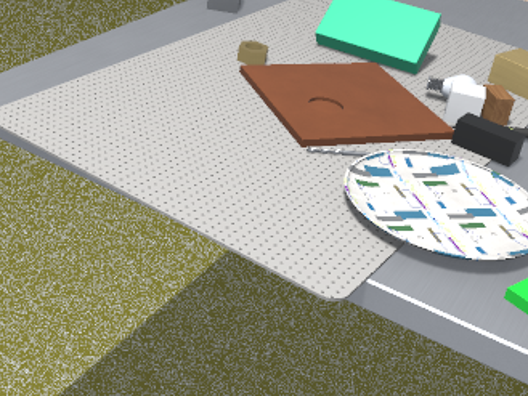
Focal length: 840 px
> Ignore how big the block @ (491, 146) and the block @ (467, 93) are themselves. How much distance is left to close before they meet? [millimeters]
About 27 mm
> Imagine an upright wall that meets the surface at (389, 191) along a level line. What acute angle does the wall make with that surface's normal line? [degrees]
About 0 degrees
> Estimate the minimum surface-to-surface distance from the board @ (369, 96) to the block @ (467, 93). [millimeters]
About 11 mm
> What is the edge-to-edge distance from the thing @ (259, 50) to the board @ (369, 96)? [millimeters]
About 16 mm
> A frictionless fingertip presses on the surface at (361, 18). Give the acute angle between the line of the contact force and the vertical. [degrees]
About 38 degrees
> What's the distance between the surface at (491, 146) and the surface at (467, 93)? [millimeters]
About 79 mm
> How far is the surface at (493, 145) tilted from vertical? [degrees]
About 1 degree
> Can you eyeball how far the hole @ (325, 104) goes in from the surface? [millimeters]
About 4 mm
